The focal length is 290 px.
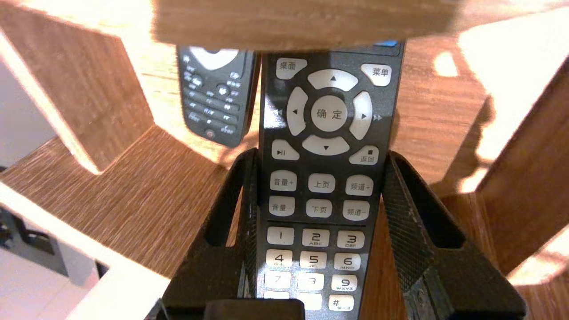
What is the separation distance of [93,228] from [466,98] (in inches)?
9.38

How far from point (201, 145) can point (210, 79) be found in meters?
0.088

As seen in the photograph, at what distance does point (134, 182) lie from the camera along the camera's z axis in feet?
0.705

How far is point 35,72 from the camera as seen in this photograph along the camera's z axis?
0.500 ft

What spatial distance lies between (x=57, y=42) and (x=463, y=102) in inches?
8.93

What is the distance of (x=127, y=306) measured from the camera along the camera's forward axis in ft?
0.880

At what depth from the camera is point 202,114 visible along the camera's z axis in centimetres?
19.7

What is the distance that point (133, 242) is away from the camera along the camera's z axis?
19.4 centimetres

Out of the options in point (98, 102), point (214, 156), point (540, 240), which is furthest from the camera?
point (214, 156)

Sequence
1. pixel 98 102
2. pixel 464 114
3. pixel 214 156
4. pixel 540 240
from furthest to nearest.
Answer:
pixel 214 156, pixel 98 102, pixel 464 114, pixel 540 240

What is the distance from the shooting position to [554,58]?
125 millimetres

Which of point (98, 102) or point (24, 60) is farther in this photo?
point (98, 102)

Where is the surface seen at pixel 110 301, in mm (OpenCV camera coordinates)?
(-167, 135, 268)

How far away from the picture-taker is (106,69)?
19.2 centimetres

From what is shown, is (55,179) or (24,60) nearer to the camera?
(24,60)

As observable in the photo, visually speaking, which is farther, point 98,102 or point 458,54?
point 98,102

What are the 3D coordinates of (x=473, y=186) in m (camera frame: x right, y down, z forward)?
(0.122, 0.018, 0.185)

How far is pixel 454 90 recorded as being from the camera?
0.151 meters

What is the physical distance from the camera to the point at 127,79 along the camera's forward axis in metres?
0.209

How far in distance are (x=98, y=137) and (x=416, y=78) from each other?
20.8 centimetres

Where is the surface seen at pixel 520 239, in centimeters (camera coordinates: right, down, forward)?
(11.6, 4.0, 14.0)

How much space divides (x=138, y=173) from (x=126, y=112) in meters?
0.047

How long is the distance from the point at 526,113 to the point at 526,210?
0.049 metres
